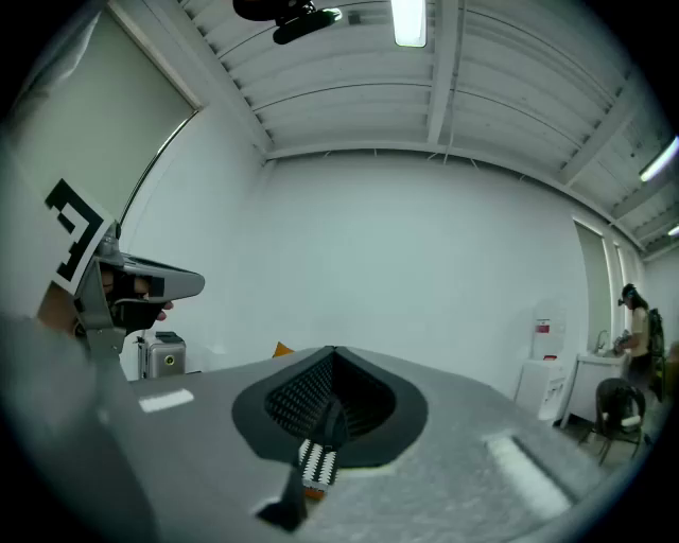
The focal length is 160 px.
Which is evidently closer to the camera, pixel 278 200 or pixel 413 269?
pixel 413 269

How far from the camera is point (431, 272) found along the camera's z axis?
1.065 meters

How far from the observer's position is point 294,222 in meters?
1.440

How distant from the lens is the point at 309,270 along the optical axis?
1.268 m

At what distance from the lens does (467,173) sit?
1.212 m

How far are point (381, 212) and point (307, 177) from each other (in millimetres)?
920

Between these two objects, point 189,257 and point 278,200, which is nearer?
point 189,257

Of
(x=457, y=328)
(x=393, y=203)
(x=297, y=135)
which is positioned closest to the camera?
(x=457, y=328)

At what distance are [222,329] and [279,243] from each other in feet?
3.307

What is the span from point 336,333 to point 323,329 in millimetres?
107

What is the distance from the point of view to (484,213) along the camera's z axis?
1.077 metres

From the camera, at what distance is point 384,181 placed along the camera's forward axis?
4.475 feet

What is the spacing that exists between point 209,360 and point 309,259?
4.652 feet

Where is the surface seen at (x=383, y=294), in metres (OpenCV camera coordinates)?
(0.315, 0.184, 1.098)

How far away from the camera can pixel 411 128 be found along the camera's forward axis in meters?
1.202

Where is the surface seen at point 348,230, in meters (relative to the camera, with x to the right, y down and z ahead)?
(0.080, -0.310, 1.296)

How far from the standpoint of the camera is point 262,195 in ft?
5.409
